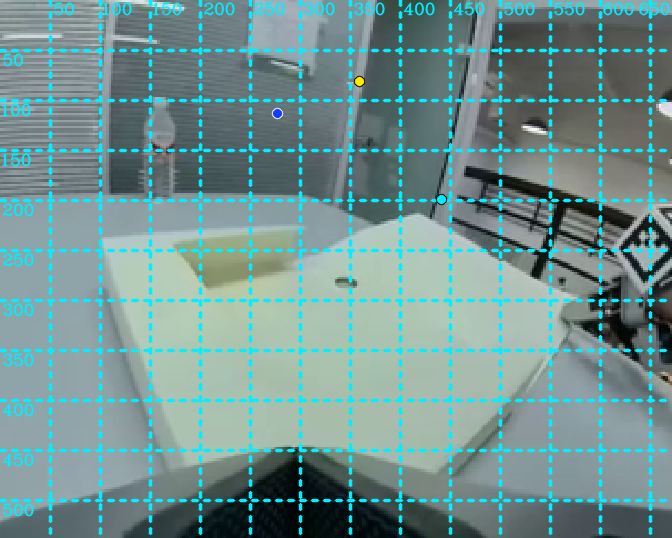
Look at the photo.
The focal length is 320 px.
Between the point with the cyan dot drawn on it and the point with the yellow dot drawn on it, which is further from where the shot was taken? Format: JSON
{"result": "point with the cyan dot drawn on it"}
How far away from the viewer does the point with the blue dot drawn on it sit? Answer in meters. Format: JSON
{"result_m": 1.33}
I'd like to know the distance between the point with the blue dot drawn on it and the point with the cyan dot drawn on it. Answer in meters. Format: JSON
{"result_m": 1.32}
